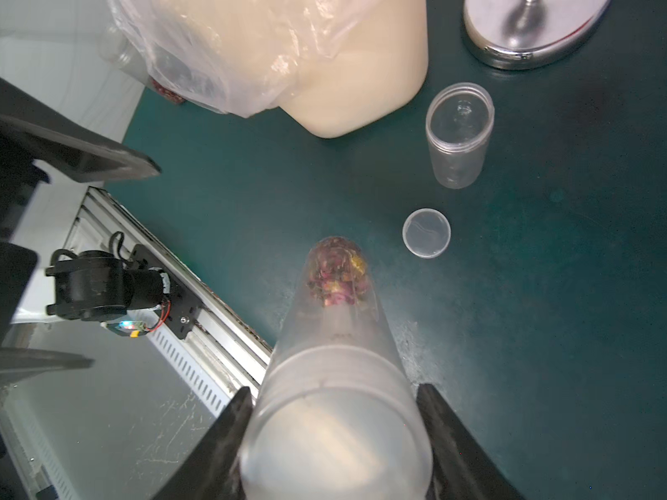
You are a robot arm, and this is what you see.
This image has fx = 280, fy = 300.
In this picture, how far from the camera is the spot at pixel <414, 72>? The camera is 31.7 centimeters from the spot at pixel <414, 72>.
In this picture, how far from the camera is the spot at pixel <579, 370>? The camera is 28.0 centimeters from the spot at pixel <579, 370>.
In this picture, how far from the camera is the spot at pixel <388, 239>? The camera is 36.4 centimeters from the spot at pixel <388, 239>.
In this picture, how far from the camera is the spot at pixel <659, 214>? The camera is 26.8 centimeters from the spot at pixel <659, 214>.
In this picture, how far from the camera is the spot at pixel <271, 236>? The camera is 43.2 centimeters from the spot at pixel <271, 236>.
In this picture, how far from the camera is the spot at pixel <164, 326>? The camera is 49.2 centimeters from the spot at pixel <164, 326>.
